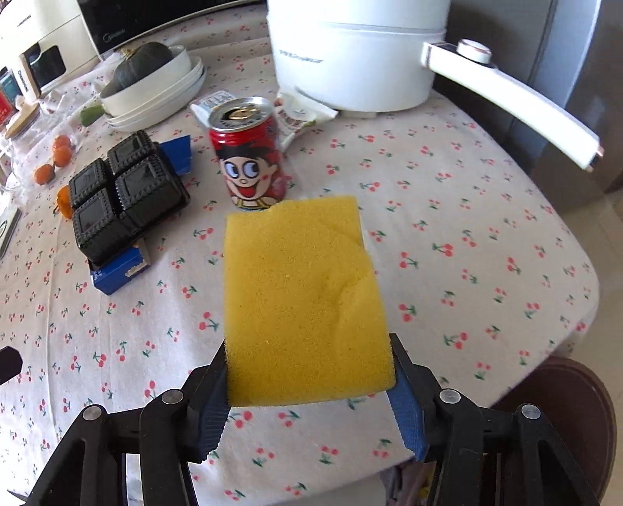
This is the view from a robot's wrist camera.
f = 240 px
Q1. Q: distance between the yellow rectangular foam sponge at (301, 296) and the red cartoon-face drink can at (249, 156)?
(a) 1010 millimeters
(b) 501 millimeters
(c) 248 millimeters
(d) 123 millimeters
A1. d

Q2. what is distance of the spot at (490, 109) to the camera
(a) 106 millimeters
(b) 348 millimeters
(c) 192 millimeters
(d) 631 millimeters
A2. b

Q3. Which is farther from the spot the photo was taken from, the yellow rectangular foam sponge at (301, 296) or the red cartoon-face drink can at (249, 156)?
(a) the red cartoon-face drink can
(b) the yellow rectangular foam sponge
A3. a

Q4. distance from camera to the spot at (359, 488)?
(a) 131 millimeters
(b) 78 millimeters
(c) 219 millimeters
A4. a

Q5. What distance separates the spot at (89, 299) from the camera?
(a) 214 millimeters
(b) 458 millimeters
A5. a

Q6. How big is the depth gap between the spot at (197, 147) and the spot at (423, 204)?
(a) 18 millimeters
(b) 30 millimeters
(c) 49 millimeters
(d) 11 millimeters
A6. c

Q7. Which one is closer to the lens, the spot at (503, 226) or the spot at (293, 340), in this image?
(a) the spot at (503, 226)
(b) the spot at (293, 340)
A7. b

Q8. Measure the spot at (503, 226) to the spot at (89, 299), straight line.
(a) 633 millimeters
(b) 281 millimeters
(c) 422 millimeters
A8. c

